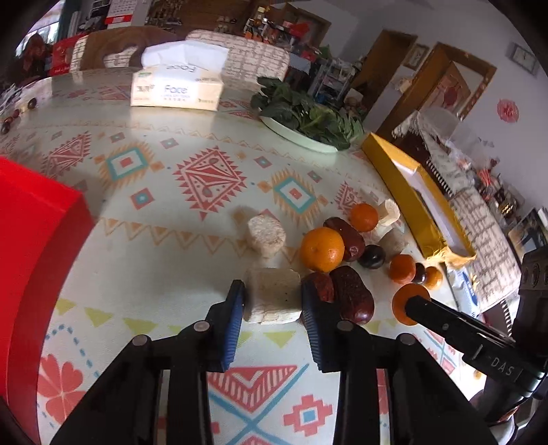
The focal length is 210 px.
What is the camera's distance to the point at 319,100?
10.449ft

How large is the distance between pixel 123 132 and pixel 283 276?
9.71 inches

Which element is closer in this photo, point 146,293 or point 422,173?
point 146,293

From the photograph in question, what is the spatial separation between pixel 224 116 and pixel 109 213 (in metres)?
0.231

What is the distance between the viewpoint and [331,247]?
153 millimetres

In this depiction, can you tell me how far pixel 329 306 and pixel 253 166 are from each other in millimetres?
181

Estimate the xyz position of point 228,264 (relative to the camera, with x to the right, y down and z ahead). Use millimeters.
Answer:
(-32, 24, 149)

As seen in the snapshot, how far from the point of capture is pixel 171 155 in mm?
192

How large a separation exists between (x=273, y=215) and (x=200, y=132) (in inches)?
5.80

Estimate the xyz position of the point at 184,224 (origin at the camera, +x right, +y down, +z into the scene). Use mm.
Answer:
(-69, -5, 154)

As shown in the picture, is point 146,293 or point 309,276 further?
point 309,276

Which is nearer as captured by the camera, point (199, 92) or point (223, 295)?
point (223, 295)

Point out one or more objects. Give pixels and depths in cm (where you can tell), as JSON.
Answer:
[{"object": "tissue box", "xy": [178, 87], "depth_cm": 22.4}, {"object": "orange", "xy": [322, 249], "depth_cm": 15.2}, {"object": "red box", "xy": [31, 246]}, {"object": "pale cut sugarcane chunk", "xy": [273, 295], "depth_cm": 11.8}]

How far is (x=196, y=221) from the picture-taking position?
0.159m

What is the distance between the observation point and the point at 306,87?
3246 millimetres

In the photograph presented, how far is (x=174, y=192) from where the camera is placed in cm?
16.7

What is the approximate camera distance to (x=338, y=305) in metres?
0.138

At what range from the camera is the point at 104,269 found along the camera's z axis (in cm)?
10.7
